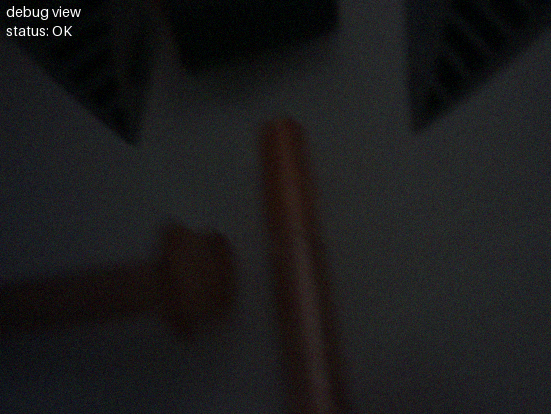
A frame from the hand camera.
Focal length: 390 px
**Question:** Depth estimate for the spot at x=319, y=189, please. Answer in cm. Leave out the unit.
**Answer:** 15.8

